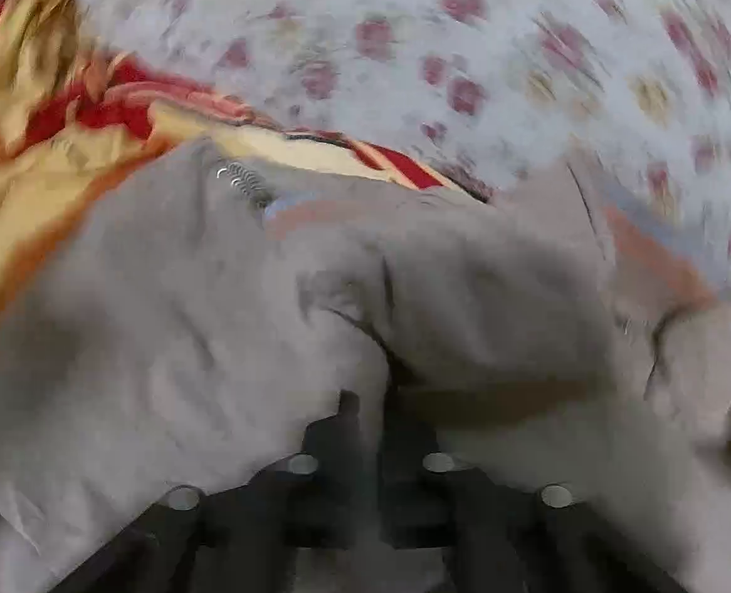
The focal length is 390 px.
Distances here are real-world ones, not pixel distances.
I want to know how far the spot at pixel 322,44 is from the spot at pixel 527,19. 11.8 centimeters
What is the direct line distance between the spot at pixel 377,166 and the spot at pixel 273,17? 12.3 centimeters
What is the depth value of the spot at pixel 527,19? 14.6 centimeters
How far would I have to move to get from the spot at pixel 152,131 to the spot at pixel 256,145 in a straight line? 8.4 centimeters
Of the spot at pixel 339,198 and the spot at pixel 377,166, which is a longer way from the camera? the spot at pixel 377,166
